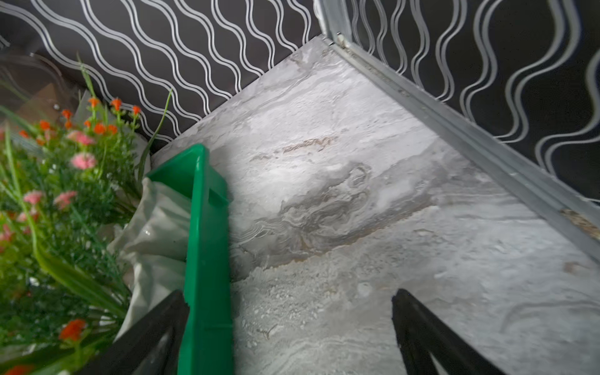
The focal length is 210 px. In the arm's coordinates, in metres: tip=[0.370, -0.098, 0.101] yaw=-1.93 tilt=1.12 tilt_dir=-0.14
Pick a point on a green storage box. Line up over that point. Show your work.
Green storage box: pixel (186, 173)
Spot straight below the gripper: (339, 320)
Offset right in the image ~ -0.172 m
Offset up in the image ~ 0.152 m
Image right, in the arm's axes = (cos(yaw), sin(yaw)) = (cos(-1.93), sin(-1.93)) = (-0.352, -0.936)
Image up, in the arm's axes = (-sin(yaw), cos(yaw)) = (0.936, -0.352)
Move = offset right * image right + offset up * image up = -0.172 * (-0.352, -0.936) + 0.152 * (0.936, -0.352) = (0.203, 0.107) m
Target = tip + move = (0.370, -0.098) + (0.203, 0.107) = (0.573, 0.009) m
Distance to move = sqrt(0.203**2 + 0.107**2) = 0.229 m
Lined up before moving (within 0.02 m)? 0.229 >= 0.02, so no
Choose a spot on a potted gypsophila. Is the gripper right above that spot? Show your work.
Potted gypsophila: pixel (69, 180)
Spot straight below the gripper: (339, 320)
Offset right in the image ~ -0.124 m
Offset up in the image ~ 0.060 m
Image right, in the arm's axes = (cos(yaw), sin(yaw)) = (cos(-1.93), sin(-1.93)) = (-0.352, -0.936)
Image up, in the arm's axes = (-sin(yaw), cos(yaw)) = (0.936, -0.352)
Move = offset right * image right + offset up * image up = -0.124 * (-0.352, -0.936) + 0.060 * (0.936, -0.352) = (0.100, 0.095) m
Target = tip + move = (0.370, -0.098) + (0.100, 0.095) = (0.470, -0.003) m
Distance to move = sqrt(0.100**2 + 0.095**2) = 0.138 m
Lined up (within 0.02 m)? 0.138 >= 0.02, so no
